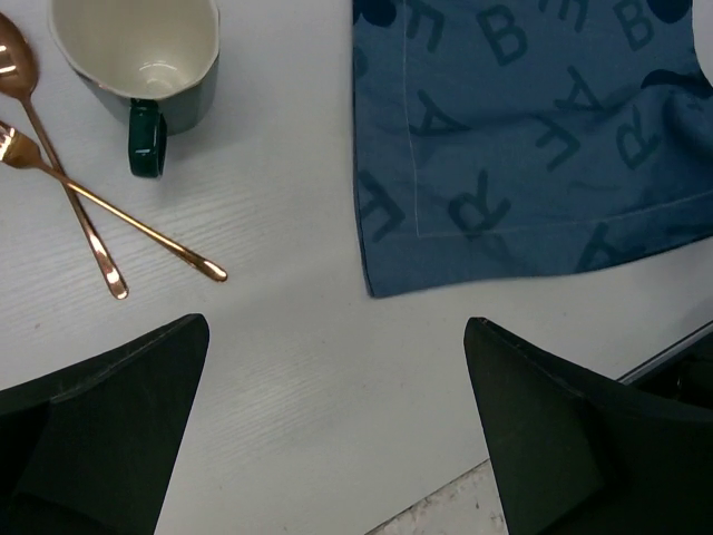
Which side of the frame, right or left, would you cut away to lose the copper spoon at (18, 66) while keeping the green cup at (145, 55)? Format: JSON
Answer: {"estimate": "left"}
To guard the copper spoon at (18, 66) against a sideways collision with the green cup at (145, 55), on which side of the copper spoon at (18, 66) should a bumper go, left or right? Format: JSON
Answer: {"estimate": "right"}
